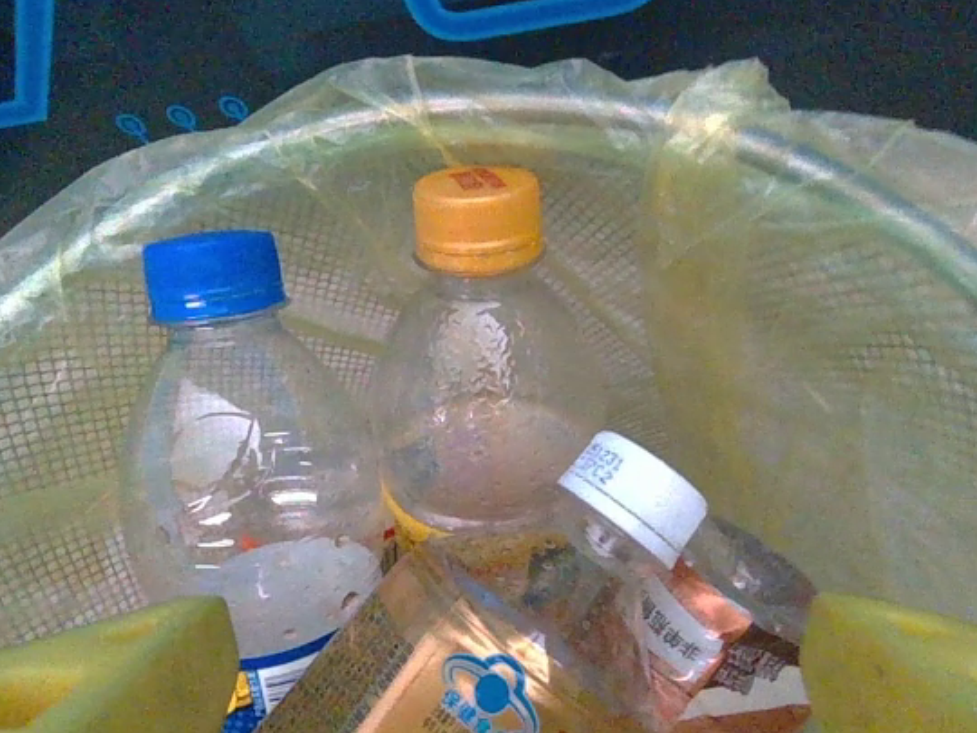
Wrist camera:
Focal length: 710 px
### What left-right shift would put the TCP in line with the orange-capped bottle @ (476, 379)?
left: 9 millimetres

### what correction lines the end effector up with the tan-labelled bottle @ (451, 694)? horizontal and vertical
left: 11 millimetres / down: 33 millimetres

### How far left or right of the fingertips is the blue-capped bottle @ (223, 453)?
left: 67 millimetres

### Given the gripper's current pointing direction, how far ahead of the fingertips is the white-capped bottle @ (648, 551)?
47 millimetres

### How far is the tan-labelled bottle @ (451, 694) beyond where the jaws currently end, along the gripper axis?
16 millimetres

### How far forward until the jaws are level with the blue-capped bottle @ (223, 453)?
69 millimetres

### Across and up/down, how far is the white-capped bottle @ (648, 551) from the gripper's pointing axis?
right: 28 millimetres / down: 27 millimetres

